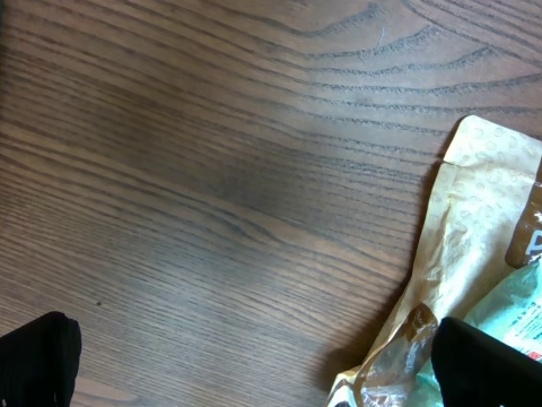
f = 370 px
**What forward advance puts the fingertips level with the beige-and-brown snack bag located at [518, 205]? Answer in a sentence.**
The approach depth from the fingertips to the beige-and-brown snack bag is about 9.7 cm.

**Determine the left-right offset of the beige-and-brown snack bag from the fingertips. Answer in a sentence.**
I need to move sideways to line up with the beige-and-brown snack bag, and the move is 13.8 cm right.

